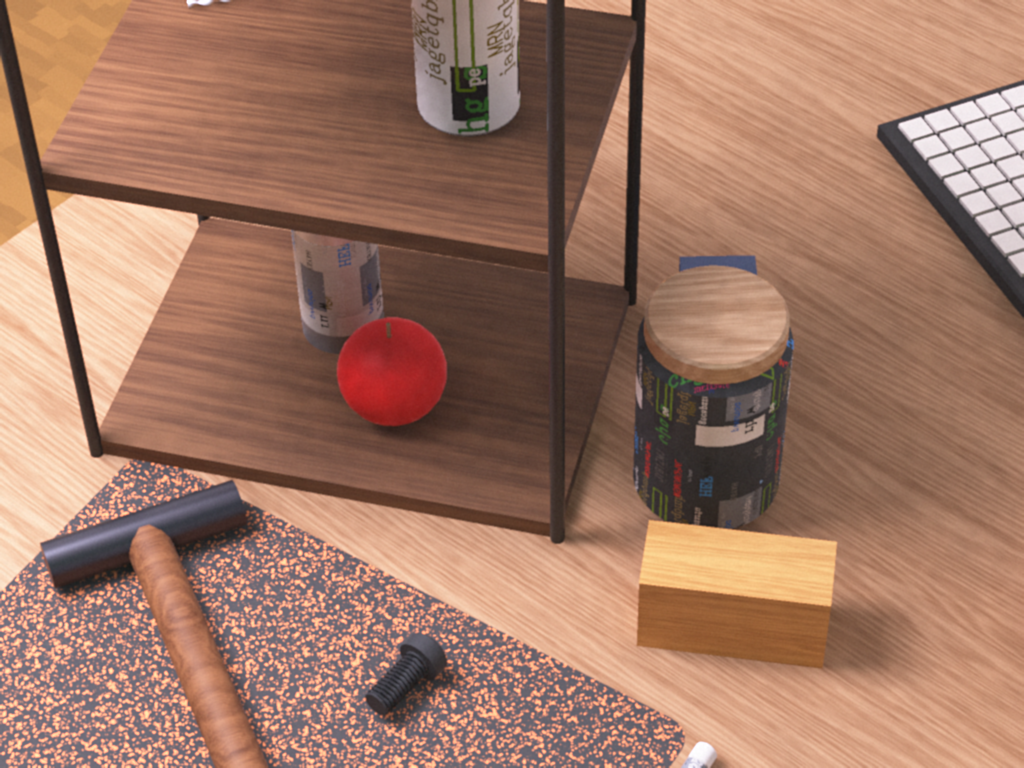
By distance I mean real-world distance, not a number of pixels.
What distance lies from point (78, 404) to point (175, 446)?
0.08 m

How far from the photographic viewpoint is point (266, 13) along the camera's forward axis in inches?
50.45

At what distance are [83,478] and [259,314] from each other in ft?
0.49

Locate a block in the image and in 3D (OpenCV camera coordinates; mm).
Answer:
(735, 594), at (115, 108, 1215)

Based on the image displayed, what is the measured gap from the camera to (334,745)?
1.22 m

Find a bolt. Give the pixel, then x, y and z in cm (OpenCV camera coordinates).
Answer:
[407,672], at (-5.4, 15.0, 122.9)

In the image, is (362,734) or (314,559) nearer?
(362,734)

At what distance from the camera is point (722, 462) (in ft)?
4.14

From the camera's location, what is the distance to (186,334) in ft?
4.61

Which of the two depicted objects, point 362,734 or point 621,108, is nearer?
point 362,734

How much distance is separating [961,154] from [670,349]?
1.191ft

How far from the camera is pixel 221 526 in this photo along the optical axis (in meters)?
1.30

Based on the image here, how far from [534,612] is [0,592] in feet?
0.96

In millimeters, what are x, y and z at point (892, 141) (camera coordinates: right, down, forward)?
(243, -155, 1510)

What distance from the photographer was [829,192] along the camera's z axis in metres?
1.50

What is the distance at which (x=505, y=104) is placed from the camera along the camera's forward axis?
120.0cm

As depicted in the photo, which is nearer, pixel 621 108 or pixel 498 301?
pixel 498 301

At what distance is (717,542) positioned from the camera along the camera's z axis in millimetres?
1238

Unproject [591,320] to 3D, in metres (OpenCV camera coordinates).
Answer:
(0.047, -0.038, 1.408)
